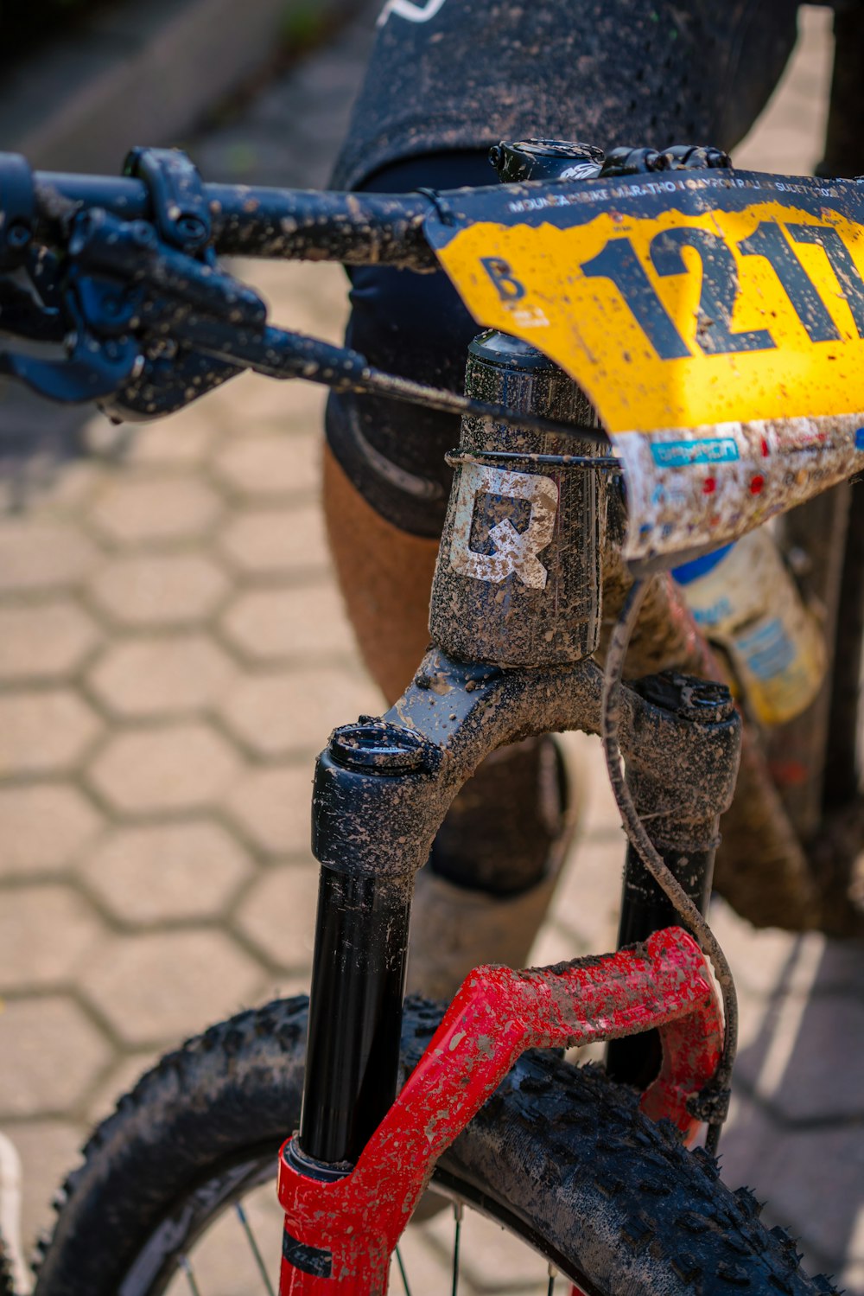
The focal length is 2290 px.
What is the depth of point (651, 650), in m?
1.152
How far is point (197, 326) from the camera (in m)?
0.846
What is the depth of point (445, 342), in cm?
117.4
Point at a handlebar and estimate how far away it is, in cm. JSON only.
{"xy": [264, 218], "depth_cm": 86.0}
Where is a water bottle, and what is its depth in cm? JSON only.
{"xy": [758, 623], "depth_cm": 136.5}
